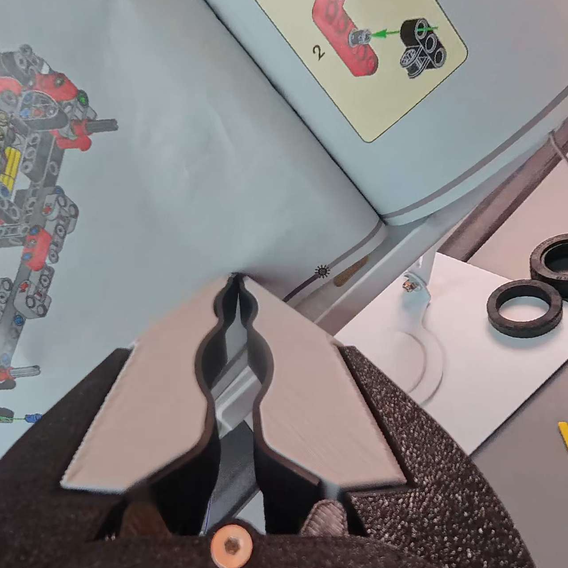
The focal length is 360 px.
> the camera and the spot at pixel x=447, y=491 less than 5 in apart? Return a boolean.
true
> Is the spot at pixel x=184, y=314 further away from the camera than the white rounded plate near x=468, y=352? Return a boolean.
false
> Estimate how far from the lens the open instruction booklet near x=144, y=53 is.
approx. 4.9 in
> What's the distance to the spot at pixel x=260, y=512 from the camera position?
approx. 10.9 in
